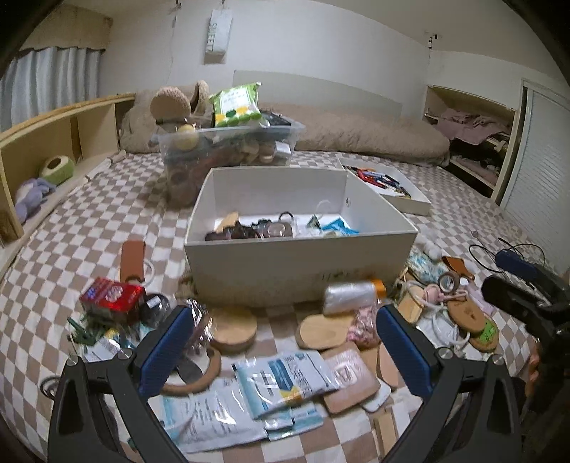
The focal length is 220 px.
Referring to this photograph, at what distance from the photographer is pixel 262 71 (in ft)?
3.166

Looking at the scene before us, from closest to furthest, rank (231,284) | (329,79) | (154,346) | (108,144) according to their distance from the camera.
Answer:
1. (154,346)
2. (231,284)
3. (108,144)
4. (329,79)

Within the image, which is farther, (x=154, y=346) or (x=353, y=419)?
(x=353, y=419)

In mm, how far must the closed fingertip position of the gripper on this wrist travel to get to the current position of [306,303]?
193

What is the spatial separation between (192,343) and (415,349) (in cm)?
21.6

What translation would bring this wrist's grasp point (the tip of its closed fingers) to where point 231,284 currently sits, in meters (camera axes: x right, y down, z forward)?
(-0.064, 0.015, 0.132)

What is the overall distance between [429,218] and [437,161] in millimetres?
870

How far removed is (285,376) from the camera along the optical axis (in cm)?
19.9

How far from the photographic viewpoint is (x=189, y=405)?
0.537 ft

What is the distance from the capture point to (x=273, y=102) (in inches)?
43.27

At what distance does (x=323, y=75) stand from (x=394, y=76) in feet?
1.839

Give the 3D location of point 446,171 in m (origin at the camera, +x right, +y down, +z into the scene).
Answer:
(1.137, -0.506, 1.148)

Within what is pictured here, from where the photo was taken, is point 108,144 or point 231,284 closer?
point 231,284

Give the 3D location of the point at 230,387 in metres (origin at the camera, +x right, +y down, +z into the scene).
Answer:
(-0.055, 0.150, 0.188)

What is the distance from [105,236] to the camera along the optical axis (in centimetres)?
36.5

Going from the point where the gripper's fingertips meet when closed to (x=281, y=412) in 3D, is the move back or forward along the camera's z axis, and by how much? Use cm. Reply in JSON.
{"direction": "forward", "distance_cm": 4.0}

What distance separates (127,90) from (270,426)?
157.4 cm

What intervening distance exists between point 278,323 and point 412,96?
1792 mm

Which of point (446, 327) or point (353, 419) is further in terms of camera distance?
point (446, 327)

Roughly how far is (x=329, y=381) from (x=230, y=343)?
0.391 feet

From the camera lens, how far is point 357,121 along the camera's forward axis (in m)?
0.988

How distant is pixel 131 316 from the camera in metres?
0.209

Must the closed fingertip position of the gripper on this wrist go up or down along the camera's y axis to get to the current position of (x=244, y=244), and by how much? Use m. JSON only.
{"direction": "up", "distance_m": 0.035}

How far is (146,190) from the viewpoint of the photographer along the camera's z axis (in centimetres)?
55.1

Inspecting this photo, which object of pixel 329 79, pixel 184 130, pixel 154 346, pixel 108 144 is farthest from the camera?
pixel 329 79

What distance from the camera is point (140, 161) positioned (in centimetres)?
72.3

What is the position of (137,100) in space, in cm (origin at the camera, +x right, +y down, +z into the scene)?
(-80.1, -78.8, 80.8)
